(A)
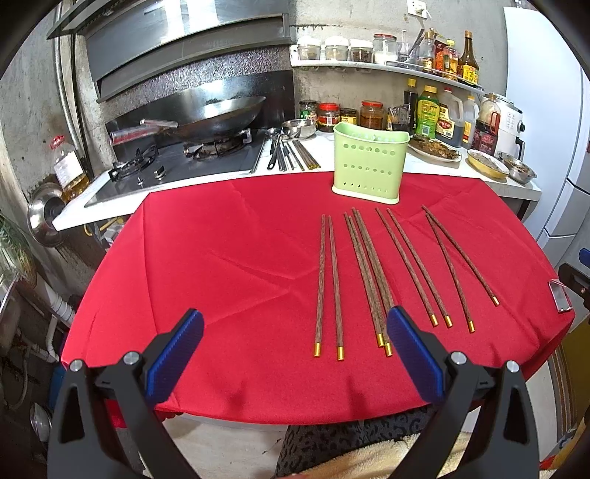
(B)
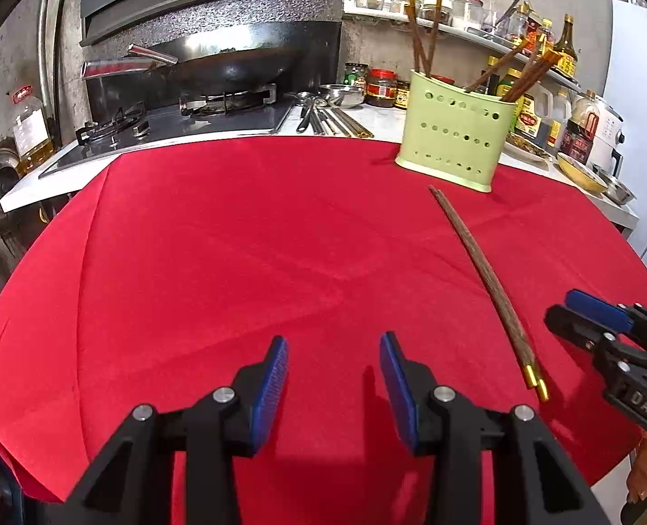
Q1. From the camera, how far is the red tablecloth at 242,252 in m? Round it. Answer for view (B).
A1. 0.21 m.

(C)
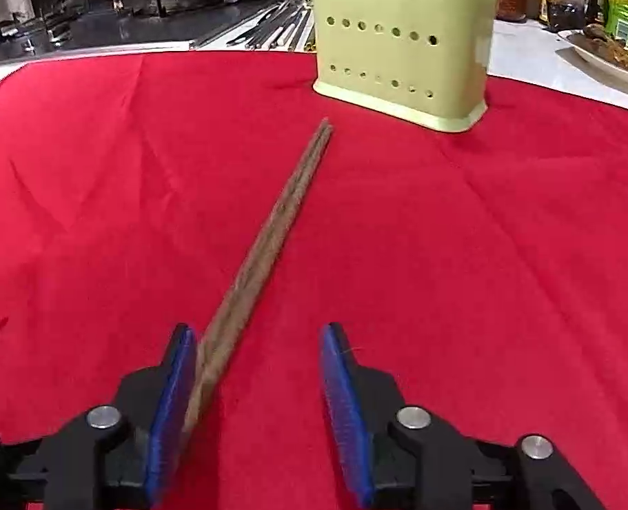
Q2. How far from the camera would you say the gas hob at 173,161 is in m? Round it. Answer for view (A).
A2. 0.68 m.

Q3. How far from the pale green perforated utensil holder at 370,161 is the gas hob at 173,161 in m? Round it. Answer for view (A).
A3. 0.66 m.

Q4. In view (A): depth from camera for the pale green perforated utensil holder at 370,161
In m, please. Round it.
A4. 0.38 m.

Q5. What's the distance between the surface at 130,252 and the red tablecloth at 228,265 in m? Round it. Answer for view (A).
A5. 0.23 m.

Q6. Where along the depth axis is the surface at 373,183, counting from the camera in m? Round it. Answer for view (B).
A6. 0.31 m.

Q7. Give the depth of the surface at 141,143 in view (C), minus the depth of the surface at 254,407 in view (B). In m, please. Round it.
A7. 0.22 m.

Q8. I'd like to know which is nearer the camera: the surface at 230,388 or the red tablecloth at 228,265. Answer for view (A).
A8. The surface at 230,388.

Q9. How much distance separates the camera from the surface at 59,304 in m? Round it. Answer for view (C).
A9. 0.18 m.

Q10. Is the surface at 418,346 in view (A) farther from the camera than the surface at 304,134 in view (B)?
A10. Nope.

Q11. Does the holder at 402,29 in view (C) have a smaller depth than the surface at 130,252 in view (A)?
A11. Yep.

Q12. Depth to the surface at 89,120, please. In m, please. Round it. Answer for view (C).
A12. 0.33 m.

